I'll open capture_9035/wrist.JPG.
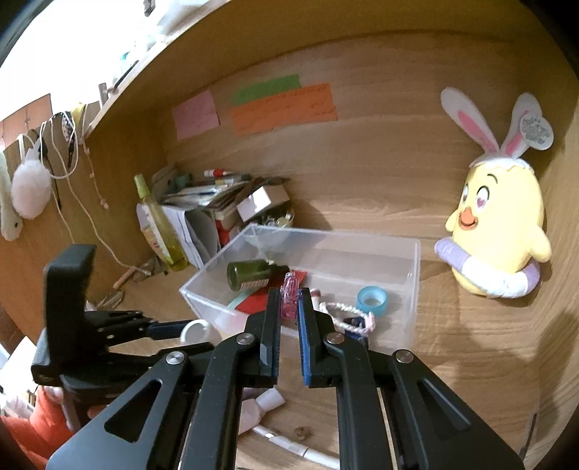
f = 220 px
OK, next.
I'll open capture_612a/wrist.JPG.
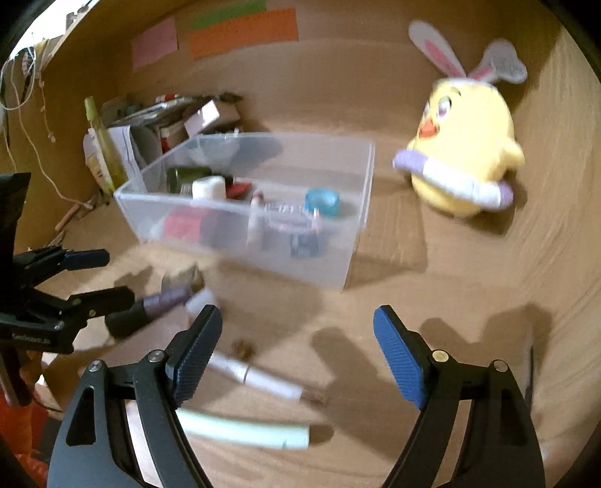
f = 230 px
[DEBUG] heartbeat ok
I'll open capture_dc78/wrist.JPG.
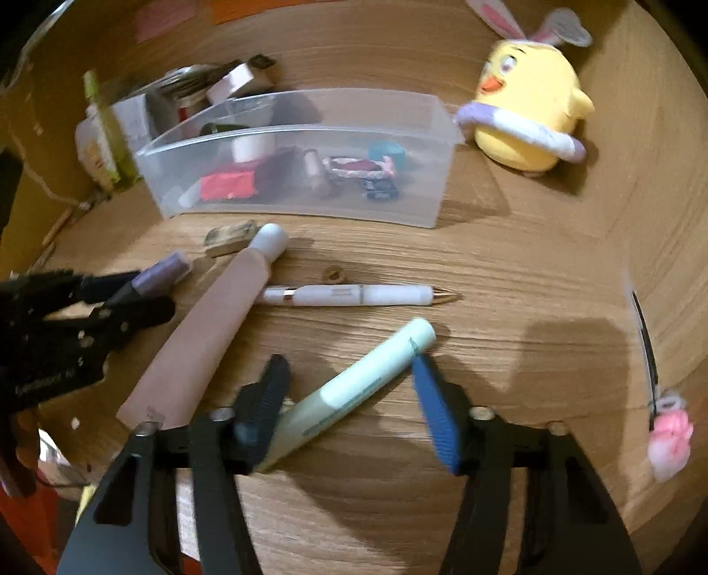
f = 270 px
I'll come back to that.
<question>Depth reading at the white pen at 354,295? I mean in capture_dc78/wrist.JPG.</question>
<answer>14.4 centimetres</answer>
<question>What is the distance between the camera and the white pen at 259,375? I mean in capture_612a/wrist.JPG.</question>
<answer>13.4 centimetres</answer>
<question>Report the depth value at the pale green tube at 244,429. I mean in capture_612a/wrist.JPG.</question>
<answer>10.6 centimetres</answer>
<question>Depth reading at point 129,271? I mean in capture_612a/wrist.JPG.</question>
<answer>21.8 centimetres</answer>
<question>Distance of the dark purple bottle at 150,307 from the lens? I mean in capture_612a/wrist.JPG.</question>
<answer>16.3 centimetres</answer>
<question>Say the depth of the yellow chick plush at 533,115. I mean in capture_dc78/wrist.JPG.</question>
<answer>18.0 centimetres</answer>
